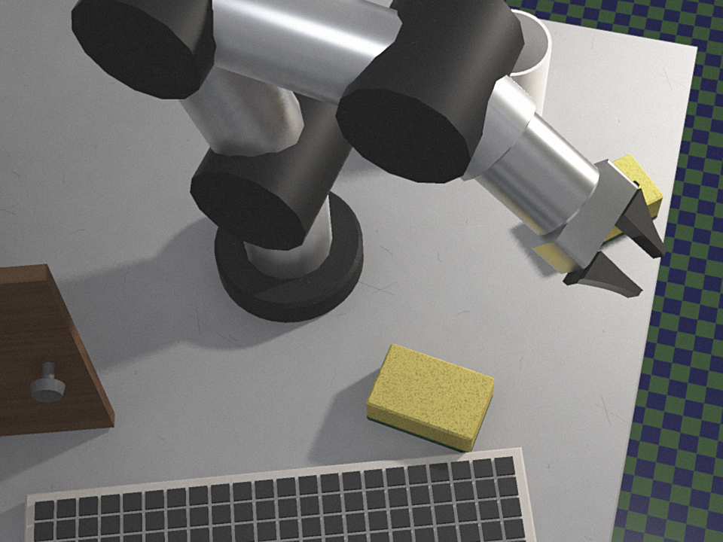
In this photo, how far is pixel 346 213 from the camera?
1.29m

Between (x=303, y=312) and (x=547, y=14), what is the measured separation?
1.57 m

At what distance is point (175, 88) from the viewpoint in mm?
1019

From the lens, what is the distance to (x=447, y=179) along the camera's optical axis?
3.347 feet

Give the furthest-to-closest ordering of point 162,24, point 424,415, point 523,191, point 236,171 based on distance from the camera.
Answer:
1. point 424,415
2. point 236,171
3. point 523,191
4. point 162,24

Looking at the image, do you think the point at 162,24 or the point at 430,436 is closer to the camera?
the point at 162,24

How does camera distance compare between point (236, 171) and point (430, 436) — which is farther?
point (430, 436)

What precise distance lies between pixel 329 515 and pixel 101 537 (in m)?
0.20

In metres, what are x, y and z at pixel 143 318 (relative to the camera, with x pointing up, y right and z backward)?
(-0.044, -0.205, -1.283)

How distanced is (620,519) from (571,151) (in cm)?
124.6

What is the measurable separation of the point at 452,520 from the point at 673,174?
429mm

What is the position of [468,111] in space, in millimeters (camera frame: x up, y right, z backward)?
(114, 76, -971)

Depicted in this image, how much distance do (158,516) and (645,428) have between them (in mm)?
1239

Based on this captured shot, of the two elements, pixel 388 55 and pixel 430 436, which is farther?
pixel 430 436

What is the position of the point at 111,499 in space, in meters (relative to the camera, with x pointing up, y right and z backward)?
(-0.197, -0.216, -1.175)

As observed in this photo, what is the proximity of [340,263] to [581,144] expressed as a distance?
287 millimetres

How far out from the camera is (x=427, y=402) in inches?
46.93

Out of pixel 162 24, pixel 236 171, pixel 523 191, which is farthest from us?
pixel 236 171

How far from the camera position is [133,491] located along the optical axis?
118.1 centimetres

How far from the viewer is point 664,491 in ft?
7.12

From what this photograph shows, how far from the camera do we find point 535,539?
1.15 metres

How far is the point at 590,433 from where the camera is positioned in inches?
47.69

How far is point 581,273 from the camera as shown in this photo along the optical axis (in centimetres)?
104.6
